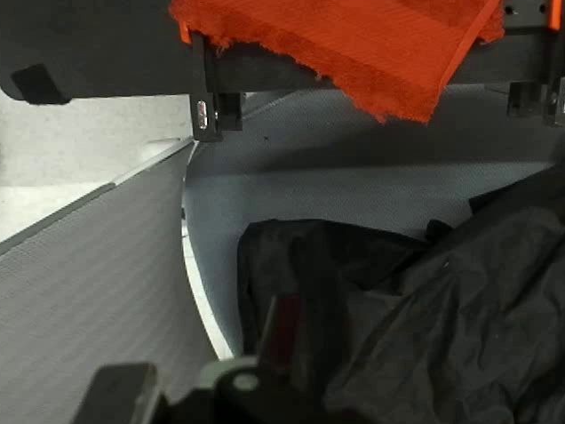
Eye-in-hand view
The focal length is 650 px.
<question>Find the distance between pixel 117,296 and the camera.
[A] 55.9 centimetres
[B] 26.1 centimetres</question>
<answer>[A] 55.9 centimetres</answer>
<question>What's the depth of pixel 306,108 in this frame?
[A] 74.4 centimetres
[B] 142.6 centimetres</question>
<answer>[A] 74.4 centimetres</answer>
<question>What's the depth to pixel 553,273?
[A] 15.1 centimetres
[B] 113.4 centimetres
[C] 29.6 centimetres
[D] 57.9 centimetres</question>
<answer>[D] 57.9 centimetres</answer>
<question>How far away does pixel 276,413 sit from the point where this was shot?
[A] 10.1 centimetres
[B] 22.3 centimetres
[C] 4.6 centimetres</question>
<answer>[A] 10.1 centimetres</answer>
